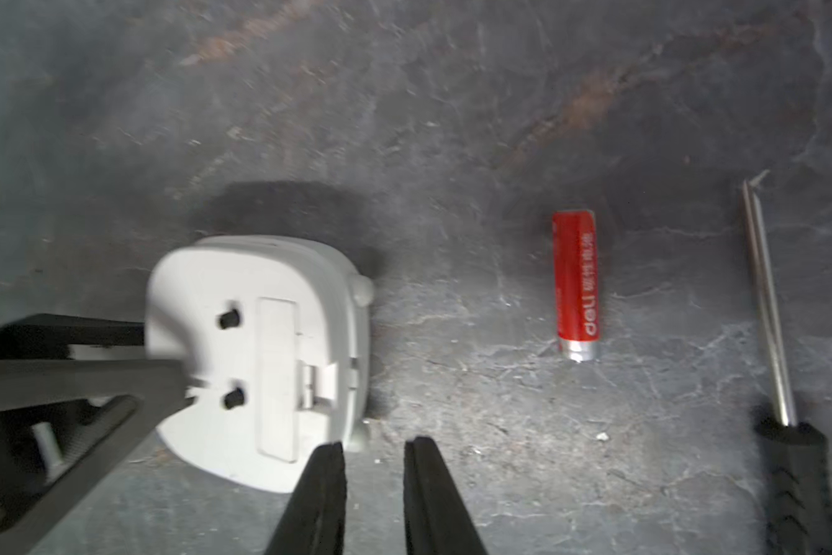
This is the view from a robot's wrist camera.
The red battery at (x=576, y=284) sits 8.8 cm from the gripper's fingertips.
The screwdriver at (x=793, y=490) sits 12.9 cm from the gripper's fingertips.
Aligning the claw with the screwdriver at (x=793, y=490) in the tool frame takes 12.4 cm to the right and 3.0 cm down.
